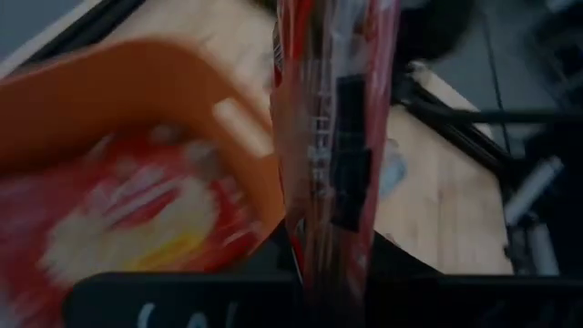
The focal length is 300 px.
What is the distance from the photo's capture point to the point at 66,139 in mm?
220

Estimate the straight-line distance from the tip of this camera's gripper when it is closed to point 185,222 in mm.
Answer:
156

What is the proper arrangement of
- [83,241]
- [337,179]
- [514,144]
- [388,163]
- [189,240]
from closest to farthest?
[337,179] → [83,241] → [189,240] → [388,163] → [514,144]

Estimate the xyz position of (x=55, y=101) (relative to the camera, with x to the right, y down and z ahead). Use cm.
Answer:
(-15.4, -4.2, 18.8)

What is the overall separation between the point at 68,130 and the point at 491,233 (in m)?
0.643

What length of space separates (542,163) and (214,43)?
2.126 feet

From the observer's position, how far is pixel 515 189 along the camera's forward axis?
60.6cm

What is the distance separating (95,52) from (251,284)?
0.210 metres

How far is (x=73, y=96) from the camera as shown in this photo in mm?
197

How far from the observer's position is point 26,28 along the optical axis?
0.255 meters

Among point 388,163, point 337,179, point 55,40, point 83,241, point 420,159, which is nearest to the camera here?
point 337,179

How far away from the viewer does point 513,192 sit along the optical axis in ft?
1.987

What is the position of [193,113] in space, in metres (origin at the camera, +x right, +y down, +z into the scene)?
(-0.088, -0.047, 0.259)

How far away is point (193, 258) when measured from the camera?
0.221m

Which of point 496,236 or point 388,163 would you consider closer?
point 388,163

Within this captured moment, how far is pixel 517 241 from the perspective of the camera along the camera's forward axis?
1.866 feet

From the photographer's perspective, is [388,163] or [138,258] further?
[388,163]

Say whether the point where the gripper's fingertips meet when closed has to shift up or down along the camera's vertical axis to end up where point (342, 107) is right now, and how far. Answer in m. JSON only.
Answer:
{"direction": "up", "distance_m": 0.030}

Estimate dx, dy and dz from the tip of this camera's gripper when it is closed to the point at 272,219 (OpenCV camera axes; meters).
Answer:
(-0.028, 0.026, 0.146)

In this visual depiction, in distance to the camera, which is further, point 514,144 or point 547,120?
point 514,144

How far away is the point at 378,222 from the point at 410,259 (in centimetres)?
35.8

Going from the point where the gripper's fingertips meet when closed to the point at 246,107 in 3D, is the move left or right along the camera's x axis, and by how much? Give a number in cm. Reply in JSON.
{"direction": "left", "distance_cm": 4.8}

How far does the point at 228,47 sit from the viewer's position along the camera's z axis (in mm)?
393

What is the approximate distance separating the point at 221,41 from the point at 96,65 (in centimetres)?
22.7

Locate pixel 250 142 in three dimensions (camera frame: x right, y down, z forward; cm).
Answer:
(-3.7, -2.1, 25.3)

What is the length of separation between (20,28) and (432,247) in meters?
0.540

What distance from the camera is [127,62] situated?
0.209 meters
